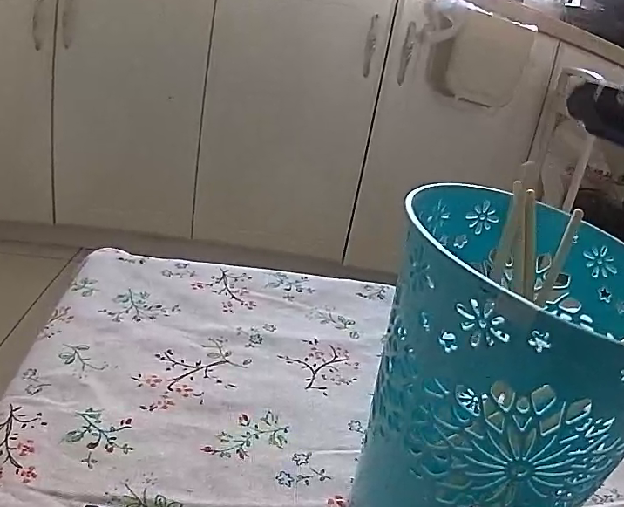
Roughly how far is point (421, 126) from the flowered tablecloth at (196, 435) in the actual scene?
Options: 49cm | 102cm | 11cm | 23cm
102cm
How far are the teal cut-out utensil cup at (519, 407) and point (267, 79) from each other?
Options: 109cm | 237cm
109cm
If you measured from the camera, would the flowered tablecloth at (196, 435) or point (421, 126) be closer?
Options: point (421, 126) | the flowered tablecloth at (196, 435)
the flowered tablecloth at (196, 435)
